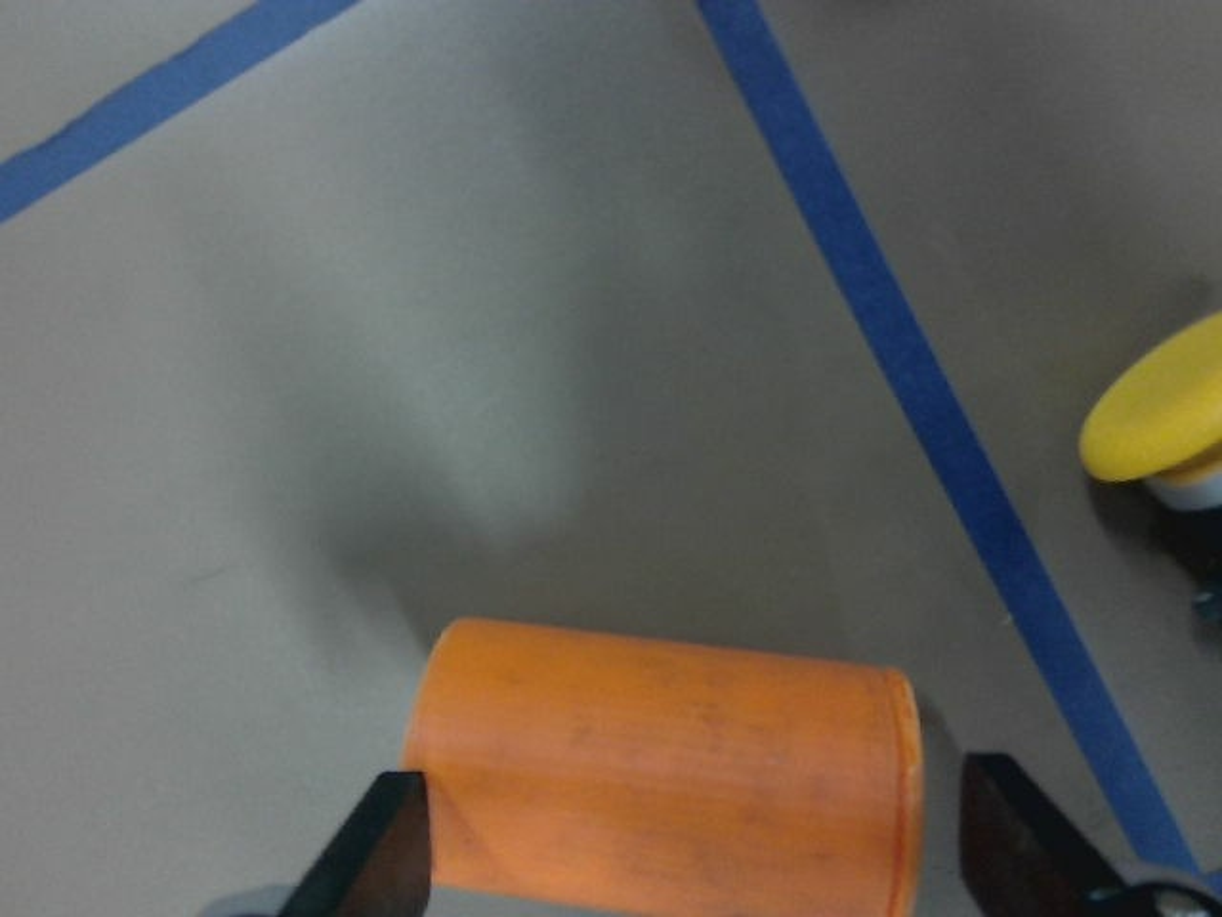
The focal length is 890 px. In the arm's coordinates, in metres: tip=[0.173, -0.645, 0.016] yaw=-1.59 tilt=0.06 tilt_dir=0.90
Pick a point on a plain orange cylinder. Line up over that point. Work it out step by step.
Plain orange cylinder: pixel (625, 774)
Where the gripper would land: (684, 779)
Gap right in the picture: about -0.010 m
Gap up in the picture: about 0.010 m
Picture right, in the arm's axes = (cos(yaw), sin(yaw)) = (cos(-1.59), sin(-1.59)) = (-0.019, -1.000)
Picture up, in the arm's axes = (-sin(yaw), cos(yaw)) = (1.000, -0.019)
Move = gap right * picture right + gap up * picture up = -0.010 * (-0.019, -1.000) + 0.010 * (1.000, -0.019) = (0.010, 0.010) m
Goal = tip + move = (0.173, -0.645) + (0.010, 0.010) = (0.183, -0.635) m
Distance to move = sqrt(0.010^2 + 0.010^2) = 0.014 m
Already lined up (within 0.02 m)? 0.014 < 0.02, so yes
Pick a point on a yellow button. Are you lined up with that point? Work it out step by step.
Yellow button: pixel (1156, 419)
Where the gripper would land: (684, 779)
Gap right in the picture: about 0.076 m
Gap up in the picture: about 0.063 m
Picture right, in the arm's axes = (cos(yaw), sin(yaw)) = (cos(-1.59), sin(-1.59)) = (-0.019, -1.000)
Picture up, in the arm's axes = (-sin(yaw), cos(yaw)) = (1.000, -0.019)
Move = gap right * picture right + gap up * picture up = 0.076 * (-0.019, -1.000) + 0.063 * (1.000, -0.019) = (0.062, -0.077) m
Goal = tip + move = (0.173, -0.645) + (0.062, -0.077) = (0.235, -0.722) m
Distance to move = sqrt(0.062^2 + (-0.077)^2) = 0.099 m
Lined up (within 0.02 m)? 0.099 >= 0.02, so no
